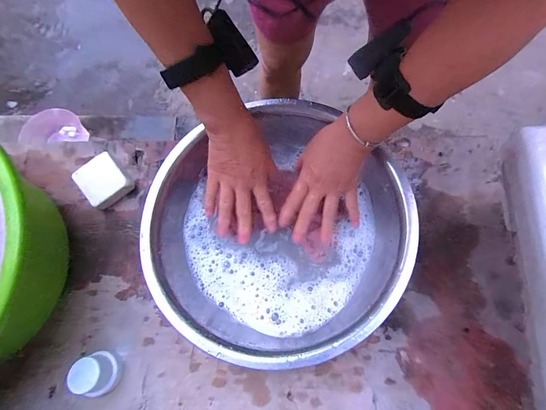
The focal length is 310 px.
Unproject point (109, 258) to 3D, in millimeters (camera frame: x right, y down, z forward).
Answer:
(-276, 91, 547)

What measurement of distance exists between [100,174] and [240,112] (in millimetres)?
300

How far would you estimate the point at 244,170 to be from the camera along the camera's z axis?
0.426 meters

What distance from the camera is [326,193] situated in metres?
0.430

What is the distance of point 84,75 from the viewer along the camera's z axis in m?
1.231

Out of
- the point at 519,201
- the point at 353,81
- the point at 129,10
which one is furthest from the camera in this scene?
the point at 353,81

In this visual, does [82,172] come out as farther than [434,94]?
Yes

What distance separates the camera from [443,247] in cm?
49.2

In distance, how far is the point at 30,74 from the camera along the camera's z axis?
4.231ft

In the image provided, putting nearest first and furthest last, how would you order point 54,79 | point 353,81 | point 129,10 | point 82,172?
1. point 129,10
2. point 82,172
3. point 353,81
4. point 54,79

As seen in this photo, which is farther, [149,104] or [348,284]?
[149,104]

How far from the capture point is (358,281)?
458 mm

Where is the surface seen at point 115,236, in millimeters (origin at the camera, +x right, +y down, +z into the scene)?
(-268, 53, 551)

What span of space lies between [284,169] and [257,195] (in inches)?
3.81

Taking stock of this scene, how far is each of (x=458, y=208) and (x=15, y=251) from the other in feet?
2.071

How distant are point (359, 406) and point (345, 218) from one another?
26.2 centimetres

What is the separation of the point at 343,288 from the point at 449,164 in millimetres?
293

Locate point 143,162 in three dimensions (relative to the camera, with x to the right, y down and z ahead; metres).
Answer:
(-0.231, -0.076, 0.576)

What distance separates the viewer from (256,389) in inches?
17.61

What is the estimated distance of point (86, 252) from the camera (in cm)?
55.2

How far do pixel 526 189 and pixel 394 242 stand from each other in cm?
17.2

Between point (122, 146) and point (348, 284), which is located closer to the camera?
point (348, 284)

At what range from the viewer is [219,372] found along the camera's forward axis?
46.2 centimetres
